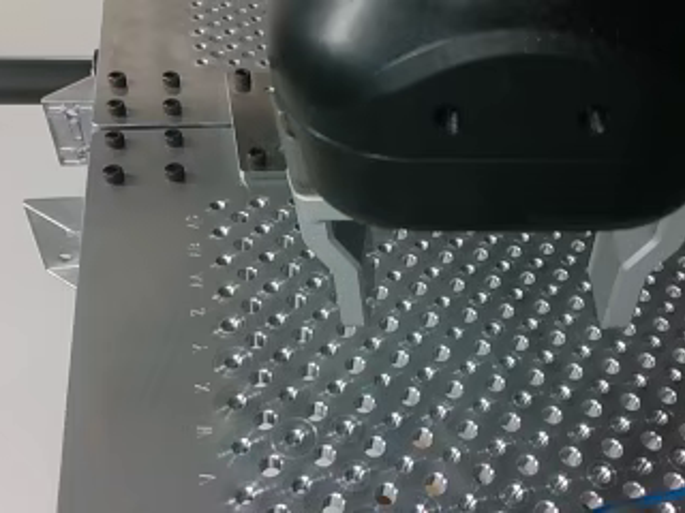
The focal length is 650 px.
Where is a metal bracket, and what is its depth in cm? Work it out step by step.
Location: (69, 101)
Edges: (67, 86), (67, 165)
Size in pixels = 165 - 86 = 79 px
True size ≈ 5.0 cm
Distance = focal length * true size / size in pixels = 650 * 5.0 / 79 = 41.1 cm
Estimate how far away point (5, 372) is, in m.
0.27
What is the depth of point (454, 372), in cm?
29.3
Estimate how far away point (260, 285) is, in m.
0.31
